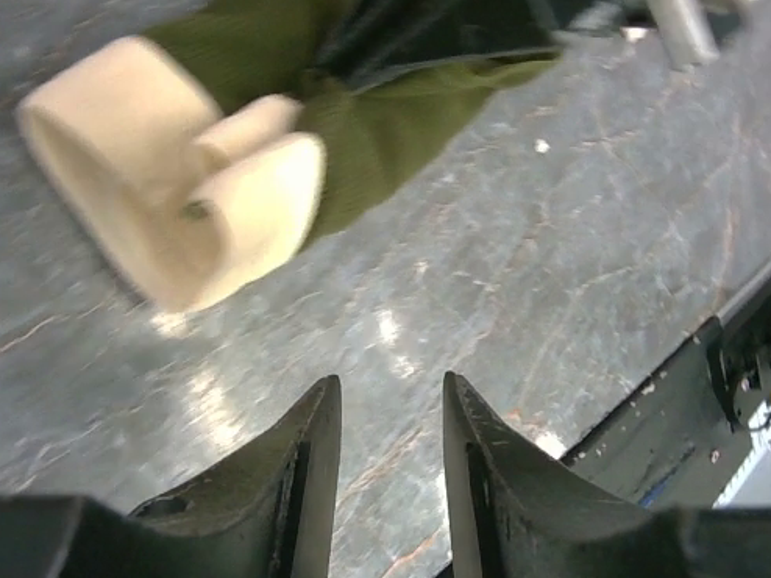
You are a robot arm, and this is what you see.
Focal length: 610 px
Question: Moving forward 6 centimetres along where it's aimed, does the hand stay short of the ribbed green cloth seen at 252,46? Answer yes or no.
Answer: Yes.

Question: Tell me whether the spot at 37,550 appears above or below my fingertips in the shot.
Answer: In the shot, the spot at 37,550 is below the fingertips.

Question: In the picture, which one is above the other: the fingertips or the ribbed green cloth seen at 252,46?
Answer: In the picture, the ribbed green cloth seen at 252,46 is above the fingertips.

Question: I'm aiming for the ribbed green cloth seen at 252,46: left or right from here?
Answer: In this image, the ribbed green cloth seen at 252,46 sits on the gripper's left.

